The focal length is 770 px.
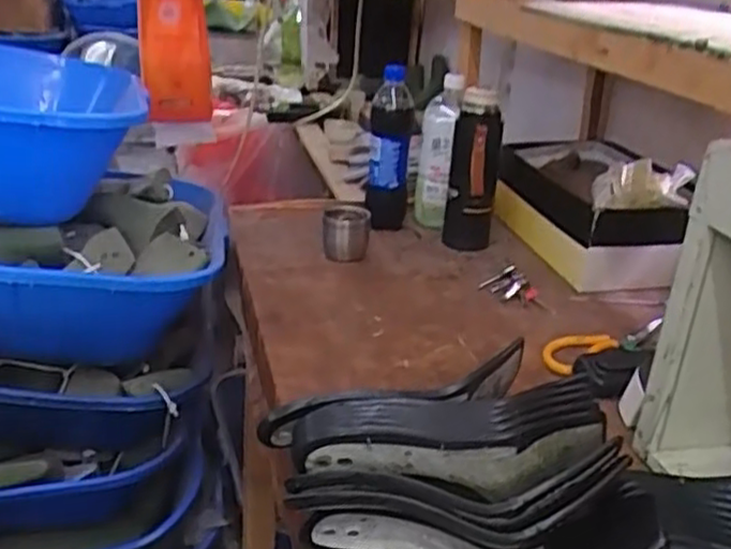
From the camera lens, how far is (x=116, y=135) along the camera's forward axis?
93.5 cm

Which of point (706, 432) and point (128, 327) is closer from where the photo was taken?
point (706, 432)

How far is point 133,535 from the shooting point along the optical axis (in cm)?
116.0

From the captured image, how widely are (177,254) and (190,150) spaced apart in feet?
2.704

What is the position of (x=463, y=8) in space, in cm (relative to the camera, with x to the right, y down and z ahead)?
(14.0, -37.9, 109.6)

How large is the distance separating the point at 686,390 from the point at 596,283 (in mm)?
336

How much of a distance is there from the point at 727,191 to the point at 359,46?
1.175 metres

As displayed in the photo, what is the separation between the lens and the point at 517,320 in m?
0.875

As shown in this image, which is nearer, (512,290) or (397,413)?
(397,413)

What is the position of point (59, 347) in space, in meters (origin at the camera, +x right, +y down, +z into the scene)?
(-0.396, 0.095, 0.996)

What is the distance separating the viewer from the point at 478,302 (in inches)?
36.15

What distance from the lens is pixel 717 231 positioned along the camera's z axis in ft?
1.879

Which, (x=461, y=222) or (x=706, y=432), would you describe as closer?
(x=706, y=432)

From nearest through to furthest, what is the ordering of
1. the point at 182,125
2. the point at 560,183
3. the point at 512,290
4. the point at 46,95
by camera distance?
the point at 512,290
the point at 560,183
the point at 46,95
the point at 182,125

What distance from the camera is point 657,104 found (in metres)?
1.126

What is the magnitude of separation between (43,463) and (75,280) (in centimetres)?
29.3

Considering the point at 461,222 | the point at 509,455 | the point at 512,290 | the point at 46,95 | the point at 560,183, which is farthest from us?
the point at 46,95

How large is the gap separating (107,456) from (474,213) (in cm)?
65.2

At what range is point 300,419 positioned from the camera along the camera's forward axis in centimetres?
61.4

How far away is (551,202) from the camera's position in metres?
1.121

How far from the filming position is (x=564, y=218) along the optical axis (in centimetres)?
111.6

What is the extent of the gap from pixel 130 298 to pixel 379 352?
32.0 cm

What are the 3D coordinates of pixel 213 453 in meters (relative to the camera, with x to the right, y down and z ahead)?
(-0.263, 0.310, 1.337)
